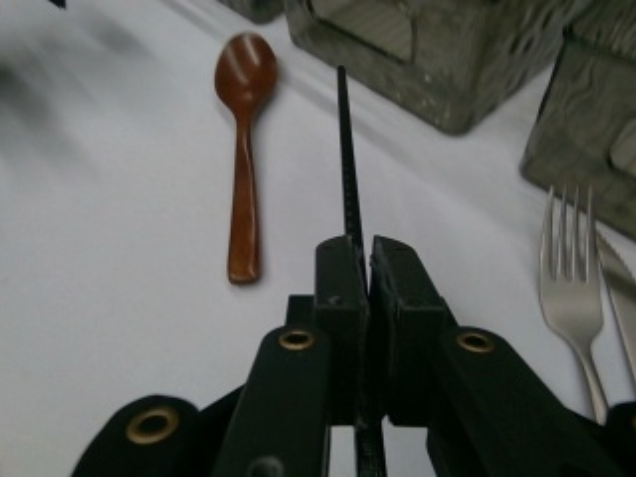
Distance from camera to the spot at pixel (362, 420): does it exceed 11 cm? Reply YES or NO.
NO
How far away from the viewer does the spot at pixel (243, 275) sit? Report lengths in cm. Digits only.
20.0
Pick the farther one: the spot at pixel (468, 195) or the spot at pixel (479, 334).
spot at pixel (468, 195)
